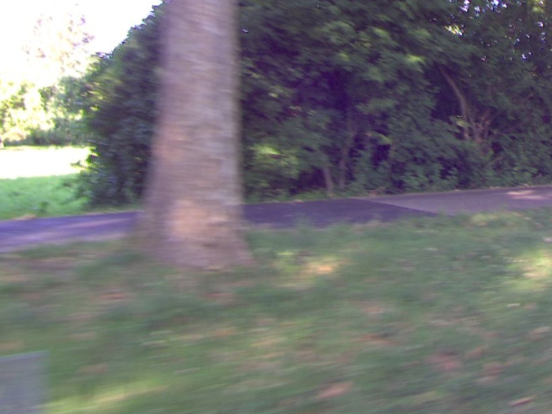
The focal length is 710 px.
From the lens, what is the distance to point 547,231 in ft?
26.5

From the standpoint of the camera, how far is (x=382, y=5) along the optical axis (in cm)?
1310

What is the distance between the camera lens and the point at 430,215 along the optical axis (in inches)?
369

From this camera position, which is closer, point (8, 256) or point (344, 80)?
point (8, 256)

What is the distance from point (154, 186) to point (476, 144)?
33.1 feet

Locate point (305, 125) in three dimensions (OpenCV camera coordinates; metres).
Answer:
(0.58, -1.50, 13.60)

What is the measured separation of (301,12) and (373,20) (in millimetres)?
1692

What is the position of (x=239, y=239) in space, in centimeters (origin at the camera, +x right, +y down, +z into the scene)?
(-31, 28, 677)

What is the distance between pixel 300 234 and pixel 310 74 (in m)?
6.26

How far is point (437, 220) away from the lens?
29.2 ft

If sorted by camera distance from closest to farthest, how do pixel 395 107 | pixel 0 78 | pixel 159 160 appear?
1. pixel 159 160
2. pixel 395 107
3. pixel 0 78

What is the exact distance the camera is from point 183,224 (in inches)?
236

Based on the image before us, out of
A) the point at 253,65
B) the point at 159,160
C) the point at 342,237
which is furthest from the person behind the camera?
the point at 253,65

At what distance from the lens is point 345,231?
816 centimetres

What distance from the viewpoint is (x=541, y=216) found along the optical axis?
371 inches

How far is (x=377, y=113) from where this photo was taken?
16.2 metres

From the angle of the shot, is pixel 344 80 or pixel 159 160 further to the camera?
pixel 344 80

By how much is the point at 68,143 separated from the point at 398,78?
6498 mm

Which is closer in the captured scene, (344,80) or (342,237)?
(342,237)

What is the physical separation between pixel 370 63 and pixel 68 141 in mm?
6072

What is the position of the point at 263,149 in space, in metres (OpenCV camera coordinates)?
(-0.20, -0.95, 12.47)

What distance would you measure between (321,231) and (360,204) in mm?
3054

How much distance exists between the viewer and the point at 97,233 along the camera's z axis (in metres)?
8.23
